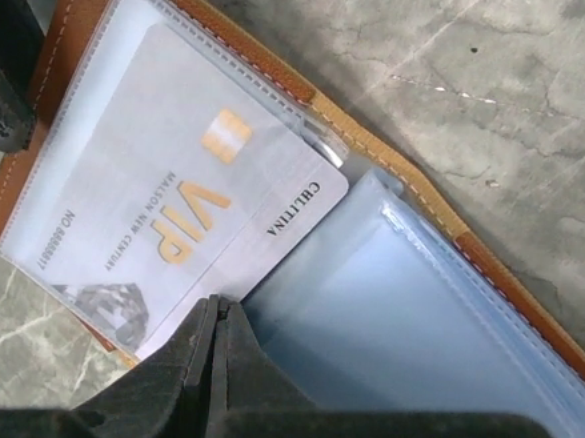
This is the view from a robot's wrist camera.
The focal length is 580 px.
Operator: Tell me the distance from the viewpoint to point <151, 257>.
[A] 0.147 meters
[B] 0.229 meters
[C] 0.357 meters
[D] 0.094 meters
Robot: [A]
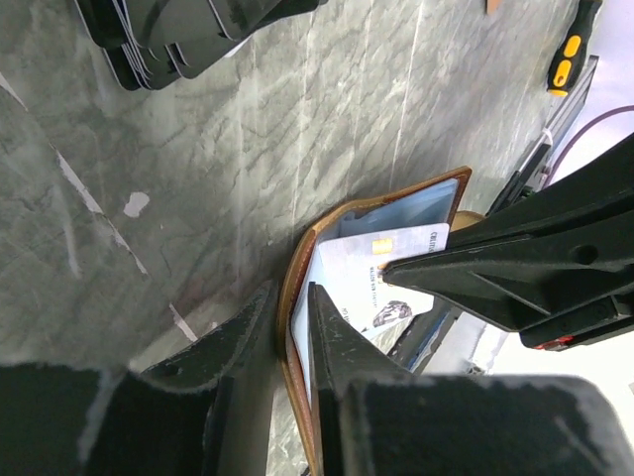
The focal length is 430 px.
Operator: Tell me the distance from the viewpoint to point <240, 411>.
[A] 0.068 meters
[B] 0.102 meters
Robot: [A]
